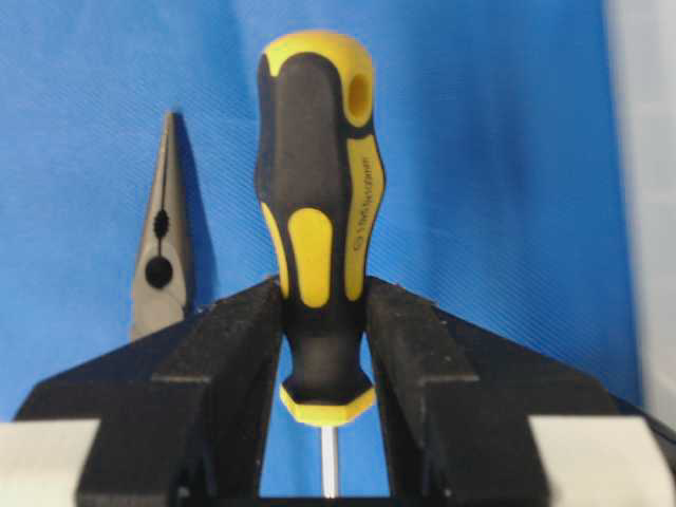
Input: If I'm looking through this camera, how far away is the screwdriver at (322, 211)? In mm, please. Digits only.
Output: 122
